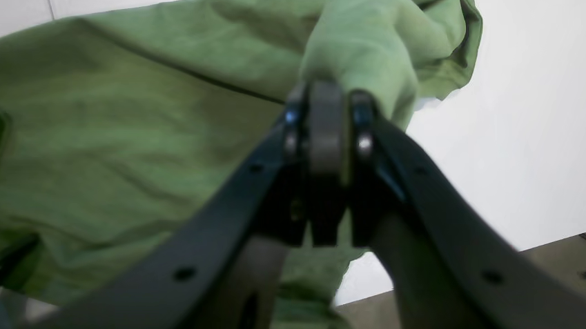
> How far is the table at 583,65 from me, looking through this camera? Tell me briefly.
The distance from the camera to the table at 583,65 is 14.9 inches.
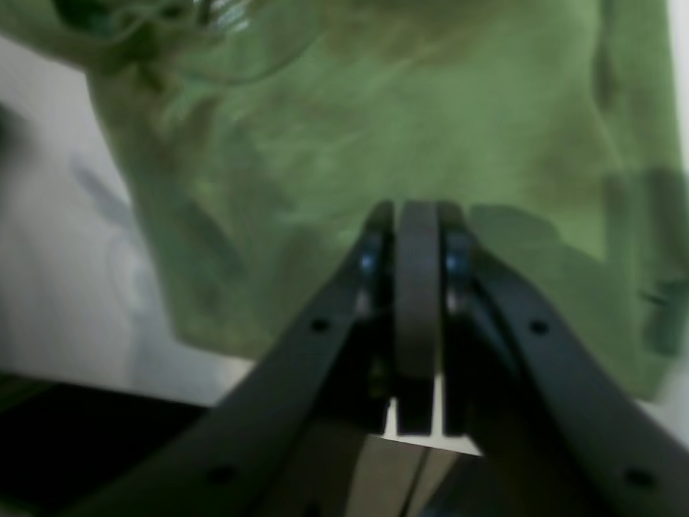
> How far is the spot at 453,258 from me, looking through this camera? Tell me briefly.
The distance from the camera to the spot at 453,258 is 3.7 inches.
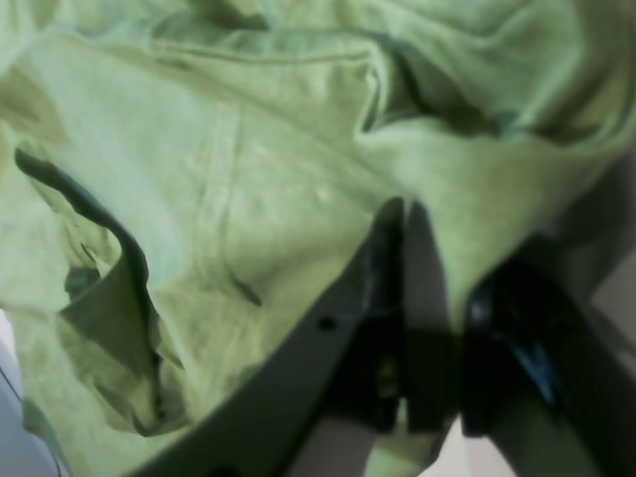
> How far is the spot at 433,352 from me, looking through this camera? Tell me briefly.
The distance from the camera to the spot at 433,352 is 3.4 inches.
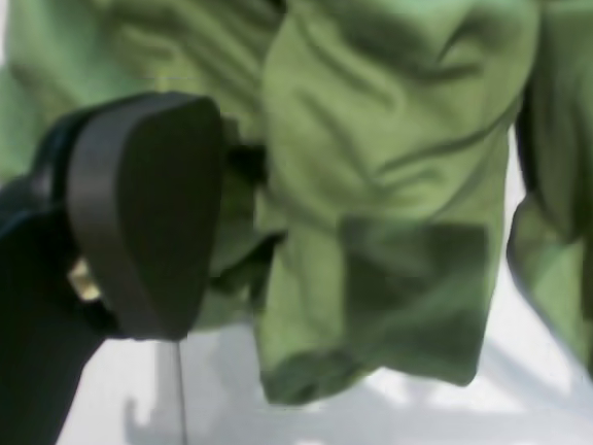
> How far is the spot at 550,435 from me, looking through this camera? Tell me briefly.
The distance from the camera to the spot at 550,435 is 7.2 inches.
